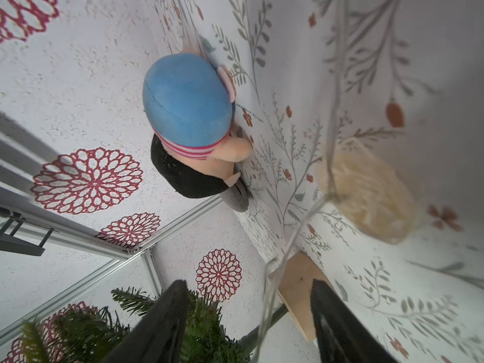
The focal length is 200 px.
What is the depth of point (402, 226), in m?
0.087
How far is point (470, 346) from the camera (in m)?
0.088
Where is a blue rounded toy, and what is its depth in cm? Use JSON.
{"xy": [186, 99], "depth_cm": 16.3}
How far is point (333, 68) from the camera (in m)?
0.080
